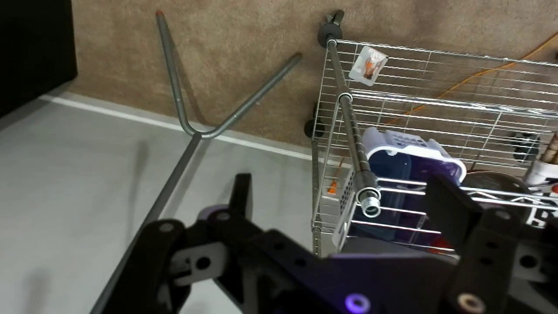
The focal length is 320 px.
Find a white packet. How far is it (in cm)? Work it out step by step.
Position in the image: (367, 66)
Endpoints: (356, 59), (379, 72)
Size in pixels = sqrt((379 - 356)^2 + (72 - 59)^2) = 26 px
True size: about 8.9 cm
Distance = focal length * true size / size in pixels = 320 * 8.9 / 26 = 109.5 cm
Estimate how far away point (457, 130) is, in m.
1.433
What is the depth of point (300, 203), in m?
1.198
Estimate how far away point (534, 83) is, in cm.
130.7
